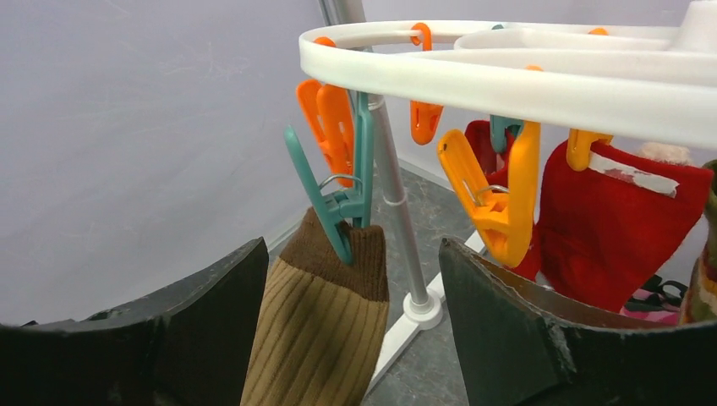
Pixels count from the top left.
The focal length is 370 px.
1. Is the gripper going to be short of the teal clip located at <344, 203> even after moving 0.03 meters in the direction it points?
no
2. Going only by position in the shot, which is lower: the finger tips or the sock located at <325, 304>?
In the shot, the sock located at <325, 304> appears lower than the finger tips.
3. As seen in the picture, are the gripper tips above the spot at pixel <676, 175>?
No.
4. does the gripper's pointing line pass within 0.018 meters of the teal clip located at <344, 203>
yes
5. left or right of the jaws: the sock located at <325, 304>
Left, judging by the image.
